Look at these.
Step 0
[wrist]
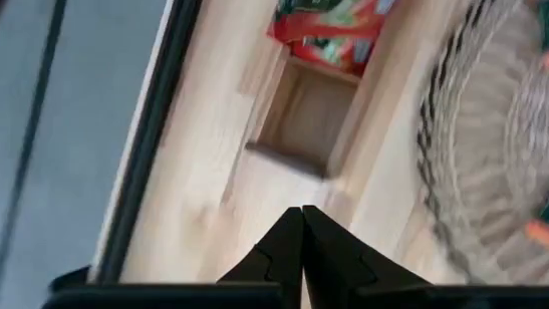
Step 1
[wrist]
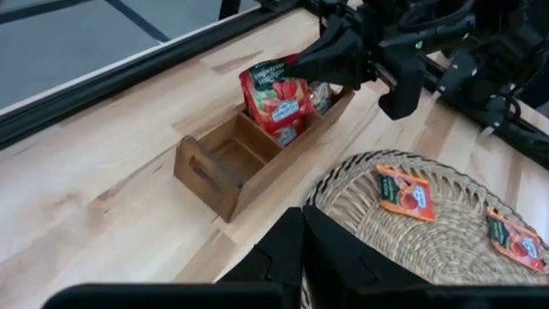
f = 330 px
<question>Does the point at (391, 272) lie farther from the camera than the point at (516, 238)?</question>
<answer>no</answer>
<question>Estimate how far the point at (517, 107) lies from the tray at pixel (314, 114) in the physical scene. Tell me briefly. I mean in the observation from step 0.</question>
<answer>Approximately 0.163 m.</answer>
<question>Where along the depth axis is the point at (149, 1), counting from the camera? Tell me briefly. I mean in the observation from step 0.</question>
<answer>Somewhere near 1.480 m.</answer>
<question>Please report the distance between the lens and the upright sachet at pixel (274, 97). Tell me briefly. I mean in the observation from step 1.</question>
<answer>About 0.364 m.</answer>
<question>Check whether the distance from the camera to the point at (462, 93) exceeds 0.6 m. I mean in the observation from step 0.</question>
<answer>no</answer>
